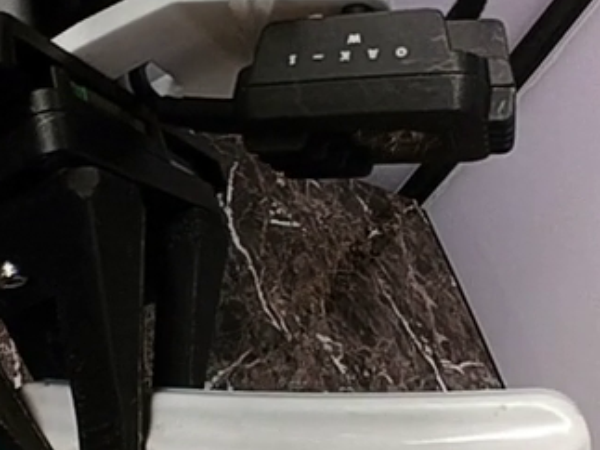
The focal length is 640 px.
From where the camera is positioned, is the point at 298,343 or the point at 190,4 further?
the point at 298,343

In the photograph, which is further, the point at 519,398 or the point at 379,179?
the point at 379,179

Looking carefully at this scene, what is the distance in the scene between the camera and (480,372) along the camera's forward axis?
2.198 feet

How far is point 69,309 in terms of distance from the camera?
113 mm

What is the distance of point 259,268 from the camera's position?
0.599m

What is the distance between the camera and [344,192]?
0.791 m

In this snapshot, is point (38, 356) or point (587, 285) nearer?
point (38, 356)

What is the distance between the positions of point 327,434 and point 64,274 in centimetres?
5.6

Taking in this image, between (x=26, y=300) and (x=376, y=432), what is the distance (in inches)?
2.83

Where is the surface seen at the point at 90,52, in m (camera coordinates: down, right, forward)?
(-0.036, -0.045, 0.127)

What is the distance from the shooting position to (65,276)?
0.367 ft

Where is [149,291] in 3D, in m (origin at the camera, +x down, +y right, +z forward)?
(0.016, -0.037, 0.154)

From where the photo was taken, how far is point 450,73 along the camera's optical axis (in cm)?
11.0

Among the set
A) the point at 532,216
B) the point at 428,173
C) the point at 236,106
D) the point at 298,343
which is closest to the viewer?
the point at 236,106

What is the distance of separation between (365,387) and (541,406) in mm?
470

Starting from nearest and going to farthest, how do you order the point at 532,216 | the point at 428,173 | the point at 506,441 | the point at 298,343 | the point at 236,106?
the point at 506,441
the point at 236,106
the point at 298,343
the point at 532,216
the point at 428,173

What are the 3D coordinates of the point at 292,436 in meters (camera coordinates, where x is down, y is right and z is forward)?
(0.039, -0.001, 0.114)

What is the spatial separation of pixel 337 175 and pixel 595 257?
2.006 feet

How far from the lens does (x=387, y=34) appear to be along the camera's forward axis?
0.378 feet

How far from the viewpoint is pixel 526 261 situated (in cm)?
73.8

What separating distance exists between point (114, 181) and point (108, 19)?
0.036m

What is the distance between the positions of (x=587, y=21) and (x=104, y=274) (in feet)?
2.605

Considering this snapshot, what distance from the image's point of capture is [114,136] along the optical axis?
125 millimetres
